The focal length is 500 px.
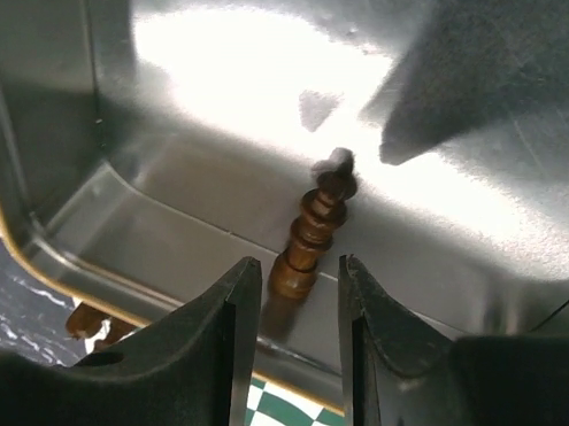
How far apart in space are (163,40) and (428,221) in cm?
10.3

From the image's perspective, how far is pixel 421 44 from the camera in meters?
0.127

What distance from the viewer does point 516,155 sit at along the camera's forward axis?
13.8 cm

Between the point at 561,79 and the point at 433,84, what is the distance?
0.032 metres

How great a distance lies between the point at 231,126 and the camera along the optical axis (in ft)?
0.560

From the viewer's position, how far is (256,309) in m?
0.162

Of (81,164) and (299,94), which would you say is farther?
(81,164)

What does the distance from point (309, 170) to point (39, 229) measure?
94mm

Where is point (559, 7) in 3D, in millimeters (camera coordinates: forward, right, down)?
(109, 63, -47)

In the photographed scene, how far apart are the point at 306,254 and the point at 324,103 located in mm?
54

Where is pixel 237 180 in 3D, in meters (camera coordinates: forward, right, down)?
(0.188, -0.017, -0.012)

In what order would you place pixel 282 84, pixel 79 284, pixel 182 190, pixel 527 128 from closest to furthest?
1. pixel 527 128
2. pixel 282 84
3. pixel 79 284
4. pixel 182 190

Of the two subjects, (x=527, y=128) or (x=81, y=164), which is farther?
(x=81, y=164)

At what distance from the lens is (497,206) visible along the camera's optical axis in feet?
0.498

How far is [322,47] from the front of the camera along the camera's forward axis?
13.9cm

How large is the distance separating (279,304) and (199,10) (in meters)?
0.105

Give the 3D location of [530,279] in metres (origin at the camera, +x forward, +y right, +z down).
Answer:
(0.167, 0.086, 0.023)

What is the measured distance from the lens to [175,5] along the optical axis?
0.146 metres

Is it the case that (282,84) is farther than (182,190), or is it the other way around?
(182,190)

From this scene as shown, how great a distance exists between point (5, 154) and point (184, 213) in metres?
0.075

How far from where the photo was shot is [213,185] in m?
0.194

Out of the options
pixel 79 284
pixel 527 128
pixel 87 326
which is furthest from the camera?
pixel 87 326

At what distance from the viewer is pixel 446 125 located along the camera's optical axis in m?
0.140
